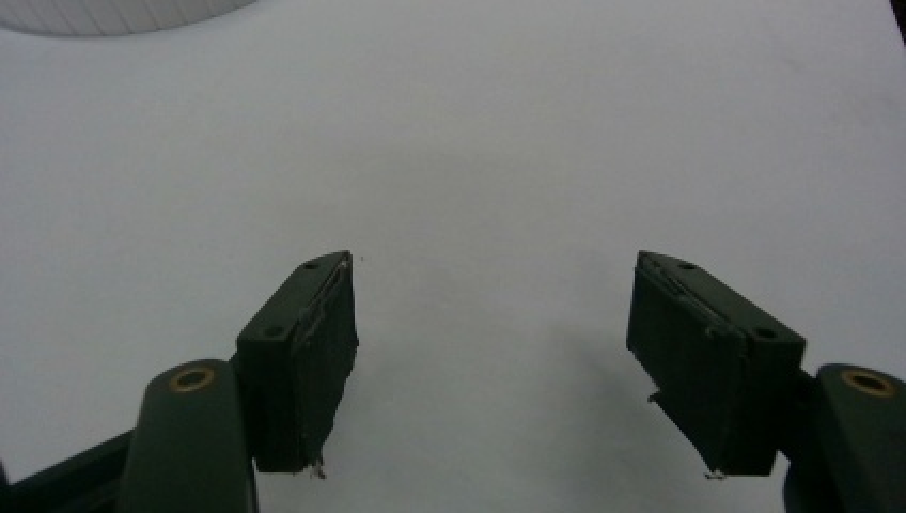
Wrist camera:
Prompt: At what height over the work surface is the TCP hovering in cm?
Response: 1.6 centimeters

